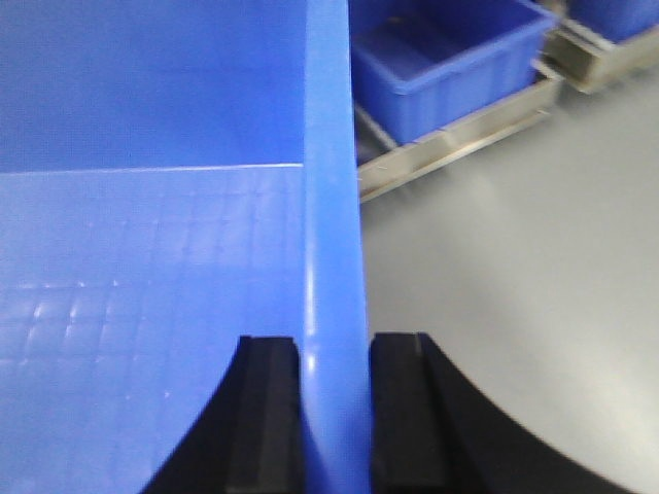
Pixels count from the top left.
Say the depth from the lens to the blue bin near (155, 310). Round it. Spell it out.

twenty-seven centimetres

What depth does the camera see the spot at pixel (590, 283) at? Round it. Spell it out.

one hundred eight centimetres

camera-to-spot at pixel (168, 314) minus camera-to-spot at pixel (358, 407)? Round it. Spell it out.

seventeen centimetres

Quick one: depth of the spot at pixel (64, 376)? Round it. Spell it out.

twenty-nine centimetres

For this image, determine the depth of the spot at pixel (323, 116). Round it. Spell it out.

fourteen centimetres

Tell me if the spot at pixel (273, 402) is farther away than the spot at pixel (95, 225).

no

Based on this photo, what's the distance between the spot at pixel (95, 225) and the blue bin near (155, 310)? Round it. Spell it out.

ten centimetres

